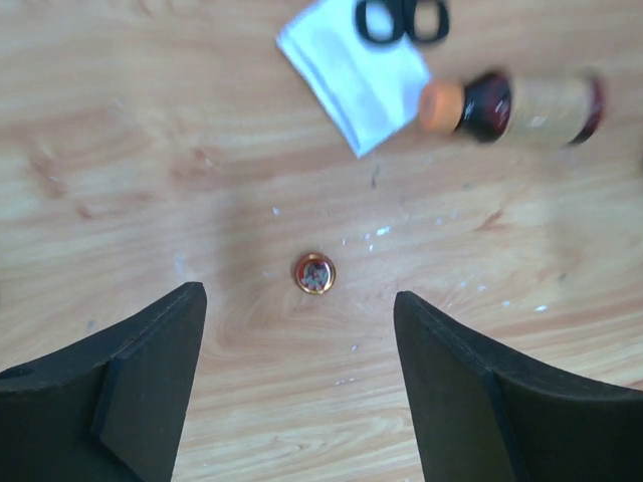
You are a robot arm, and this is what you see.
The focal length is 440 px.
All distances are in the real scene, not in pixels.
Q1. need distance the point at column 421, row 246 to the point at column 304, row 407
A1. Estimated: 13.0cm.

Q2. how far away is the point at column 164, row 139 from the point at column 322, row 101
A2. Roughly 9.9cm in a straight line.

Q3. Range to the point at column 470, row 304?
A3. About 29.7cm from the camera.

